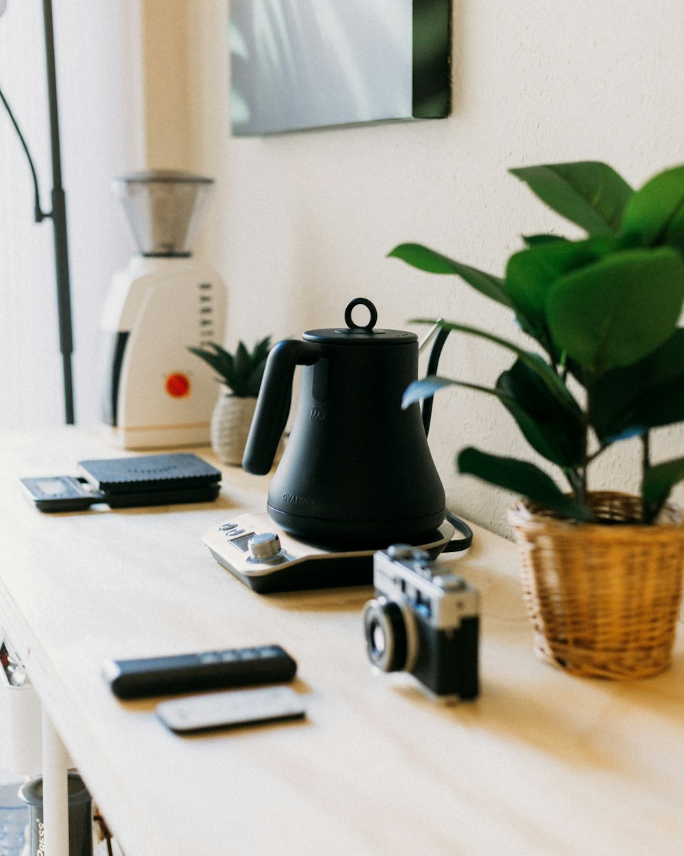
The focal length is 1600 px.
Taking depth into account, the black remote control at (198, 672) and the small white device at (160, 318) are 0.9m apart.
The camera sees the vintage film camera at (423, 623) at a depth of 1.1m.
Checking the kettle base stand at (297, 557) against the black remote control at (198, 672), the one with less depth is the black remote control.
